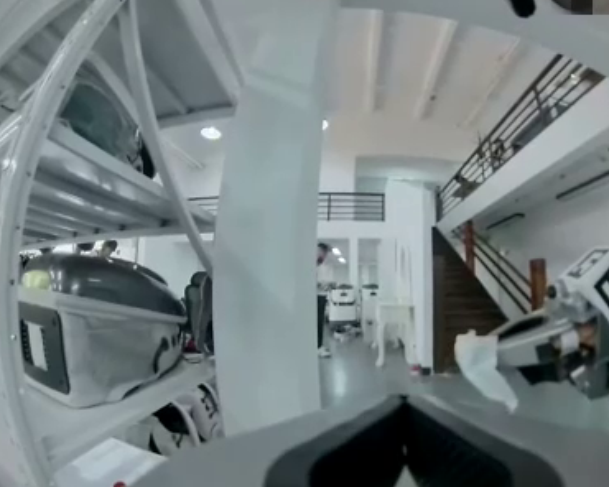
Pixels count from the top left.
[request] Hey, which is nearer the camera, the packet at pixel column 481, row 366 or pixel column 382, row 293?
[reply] The packet at pixel column 481, row 366.
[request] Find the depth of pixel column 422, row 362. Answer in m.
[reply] 2.27 m.
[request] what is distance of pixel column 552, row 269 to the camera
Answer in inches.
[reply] 111 in.
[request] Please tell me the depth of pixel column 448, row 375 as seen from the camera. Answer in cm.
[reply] 207 cm.
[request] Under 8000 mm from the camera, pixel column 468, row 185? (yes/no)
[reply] Yes.
